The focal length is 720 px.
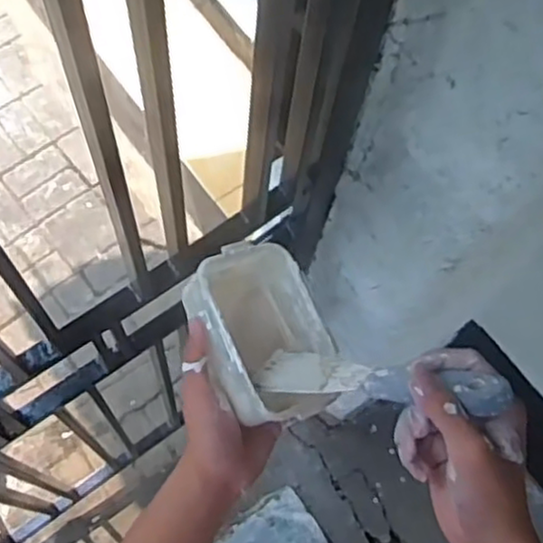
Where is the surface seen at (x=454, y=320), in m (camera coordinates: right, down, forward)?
(0.469, 0.127, 1.856)

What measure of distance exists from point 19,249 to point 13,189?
0.697 ft

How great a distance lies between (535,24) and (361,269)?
0.662 meters

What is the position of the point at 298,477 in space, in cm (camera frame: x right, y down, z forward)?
(7.5, 57.8, 199.2)

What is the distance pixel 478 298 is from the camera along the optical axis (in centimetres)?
174.4

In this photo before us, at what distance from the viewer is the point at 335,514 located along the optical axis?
1986 millimetres

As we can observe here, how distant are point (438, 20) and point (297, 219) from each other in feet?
1.670

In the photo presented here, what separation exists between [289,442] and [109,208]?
0.958 meters

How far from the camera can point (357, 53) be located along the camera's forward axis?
883 millimetres

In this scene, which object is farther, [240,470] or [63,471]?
[63,471]

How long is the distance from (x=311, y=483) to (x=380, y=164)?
124.6 centimetres

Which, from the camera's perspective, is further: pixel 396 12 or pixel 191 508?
pixel 396 12

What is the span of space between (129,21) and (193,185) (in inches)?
35.24

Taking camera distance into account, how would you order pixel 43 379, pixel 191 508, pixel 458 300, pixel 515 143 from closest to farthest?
pixel 191 508 → pixel 515 143 → pixel 43 379 → pixel 458 300

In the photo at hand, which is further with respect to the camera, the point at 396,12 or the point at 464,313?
the point at 464,313

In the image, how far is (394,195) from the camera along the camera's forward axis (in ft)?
3.323

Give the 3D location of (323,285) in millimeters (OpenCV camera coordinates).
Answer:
(105, 29, 1467)

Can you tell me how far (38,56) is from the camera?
250.3 centimetres

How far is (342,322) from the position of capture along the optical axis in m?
1.472

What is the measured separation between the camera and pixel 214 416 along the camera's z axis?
0.541m

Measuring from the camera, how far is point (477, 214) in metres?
0.862

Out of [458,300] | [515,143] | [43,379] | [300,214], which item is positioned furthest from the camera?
[458,300]

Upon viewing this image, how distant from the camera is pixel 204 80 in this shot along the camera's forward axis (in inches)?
98.38
